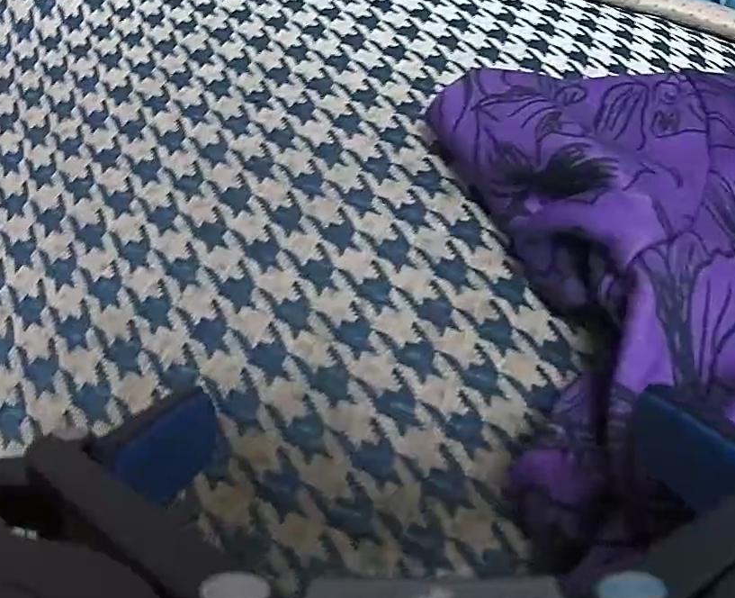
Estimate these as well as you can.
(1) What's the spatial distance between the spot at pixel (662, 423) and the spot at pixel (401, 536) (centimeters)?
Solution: 10.6 centimeters
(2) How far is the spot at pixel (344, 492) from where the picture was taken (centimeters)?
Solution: 21.0 centimeters
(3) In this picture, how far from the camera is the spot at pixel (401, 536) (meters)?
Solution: 0.201 meters
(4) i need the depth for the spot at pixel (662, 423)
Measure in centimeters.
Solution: 12.1 centimeters
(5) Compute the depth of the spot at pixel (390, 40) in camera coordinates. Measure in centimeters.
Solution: 36.0 centimeters
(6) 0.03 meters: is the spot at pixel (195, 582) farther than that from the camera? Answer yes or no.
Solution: yes
